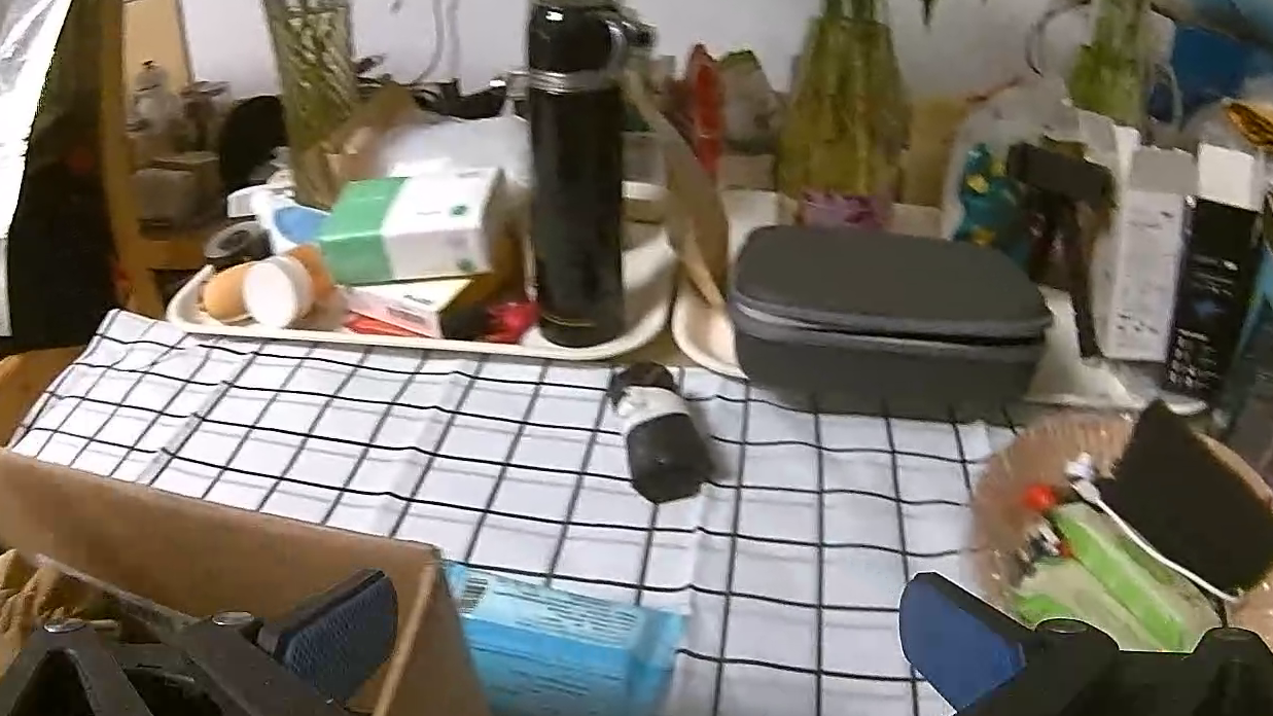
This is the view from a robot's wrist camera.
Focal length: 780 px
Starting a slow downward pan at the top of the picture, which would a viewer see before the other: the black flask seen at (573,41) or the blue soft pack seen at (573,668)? the black flask
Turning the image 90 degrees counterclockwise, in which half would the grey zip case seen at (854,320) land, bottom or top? top
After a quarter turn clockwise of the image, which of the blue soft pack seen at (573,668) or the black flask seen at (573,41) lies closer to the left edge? the blue soft pack
